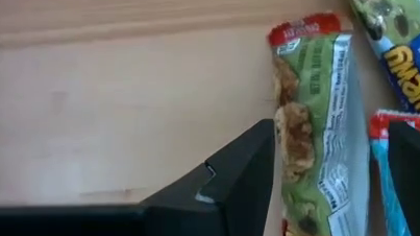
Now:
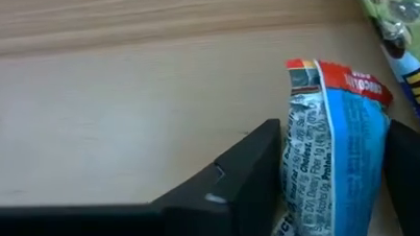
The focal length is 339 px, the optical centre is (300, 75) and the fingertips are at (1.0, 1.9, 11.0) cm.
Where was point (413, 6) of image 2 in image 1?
[387, 6]
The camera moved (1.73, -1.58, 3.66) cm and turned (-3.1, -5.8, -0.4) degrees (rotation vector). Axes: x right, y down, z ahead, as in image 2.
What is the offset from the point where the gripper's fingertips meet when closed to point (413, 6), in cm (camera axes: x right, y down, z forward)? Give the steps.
Same point in image 1: (387, 6)
Lens distortion: small
Corrected for the turn = (387, 6) rotated by (3.1, 5.8, 0.4) degrees = (427, -15)
Disparity in y = -15 − 6 = -21 px
Pixels from centre = -15 − 75 = -90 px
Depth = (focal length × move down − pixels from centre × move ahead) / disparity = (339 × (-1.58) − (-90) × 3.66) / (-21) = (-535.62 − (-329.4)) / (-21) = -206.22 / (-21) = 9.8 cm
Right of the camera = (x − centre x) × depth / focal length = (413 − 300) × 9.8 / 339 = 3.3 cm
Down from the camera = (y − centre y) × depth / focal length = (6 − 75) × 9.8 / 339 = -2.0 cm
From the fingertips = (right, down, depth) − fingertips = (3.3, -2.0, 9.8) − (1.0, 1.9, 11.0) = (2.3, -3.9, -1.2) cm
If I closed now, would that point be between the fingertips? no
